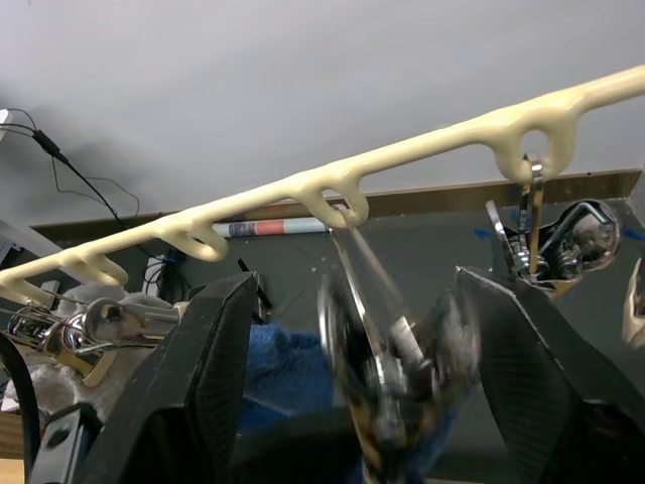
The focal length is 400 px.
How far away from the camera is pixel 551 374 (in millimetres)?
65

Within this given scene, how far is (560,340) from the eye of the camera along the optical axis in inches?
2.67

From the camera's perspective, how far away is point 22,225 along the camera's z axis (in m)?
0.880

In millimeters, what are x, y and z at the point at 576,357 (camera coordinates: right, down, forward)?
(42, 20, 65)

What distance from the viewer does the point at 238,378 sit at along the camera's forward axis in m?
0.084

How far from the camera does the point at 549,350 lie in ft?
0.218

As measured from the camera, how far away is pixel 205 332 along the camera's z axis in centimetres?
7.2

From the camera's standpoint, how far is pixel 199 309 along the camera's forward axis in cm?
8.0

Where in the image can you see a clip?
(378, 344)

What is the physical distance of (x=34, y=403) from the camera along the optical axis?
15.3cm

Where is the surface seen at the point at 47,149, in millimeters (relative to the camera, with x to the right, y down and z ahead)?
(-600, -187, 849)
